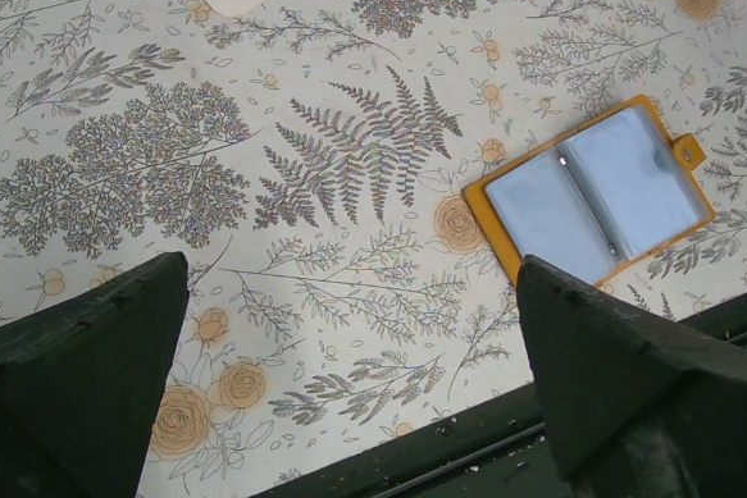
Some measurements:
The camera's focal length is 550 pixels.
Operator: Splitting the image down the middle, would the left piece hold less or more of the card holder at x=687, y=152 than the right piece? Format: JSON
Robot: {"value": "less"}
Operator: Swinging the camera left or right: which one points it more at the card holder at x=687, y=152? Format: JSON
Robot: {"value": "right"}
